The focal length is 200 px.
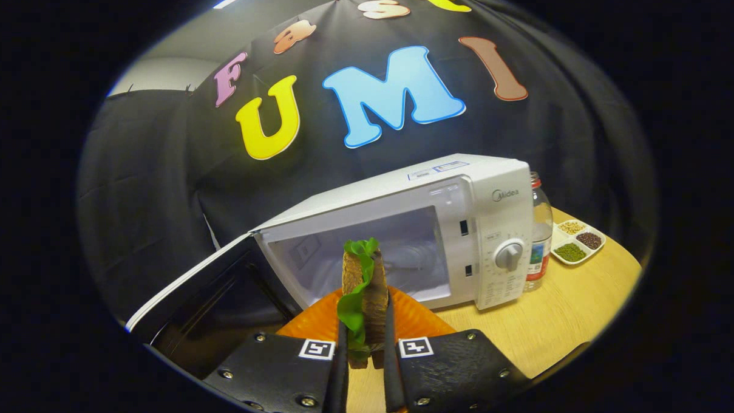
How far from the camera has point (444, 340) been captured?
59 millimetres

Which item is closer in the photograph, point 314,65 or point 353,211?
point 353,211

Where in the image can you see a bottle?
(541,229)

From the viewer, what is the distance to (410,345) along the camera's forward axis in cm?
6.0

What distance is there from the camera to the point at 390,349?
0.06 metres

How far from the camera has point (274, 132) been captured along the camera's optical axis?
1.916ft

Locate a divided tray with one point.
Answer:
(577, 240)

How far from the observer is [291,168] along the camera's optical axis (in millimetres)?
605

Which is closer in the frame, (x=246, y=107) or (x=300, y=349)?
(x=300, y=349)

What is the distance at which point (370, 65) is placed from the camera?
17.58 inches

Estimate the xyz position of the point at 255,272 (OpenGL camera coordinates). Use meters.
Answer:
(-0.174, -0.117, -0.259)

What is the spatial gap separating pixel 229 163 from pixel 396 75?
71.9 centimetres

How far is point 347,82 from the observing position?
1.571ft

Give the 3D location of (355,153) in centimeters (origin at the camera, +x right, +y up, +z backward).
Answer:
(-3.2, 17.0, -54.2)

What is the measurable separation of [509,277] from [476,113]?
1.512 ft

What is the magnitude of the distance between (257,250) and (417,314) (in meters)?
0.28

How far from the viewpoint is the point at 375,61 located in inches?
17.27

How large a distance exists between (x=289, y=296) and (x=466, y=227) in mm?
315

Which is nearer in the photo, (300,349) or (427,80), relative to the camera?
(300,349)

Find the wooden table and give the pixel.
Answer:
(550, 323)
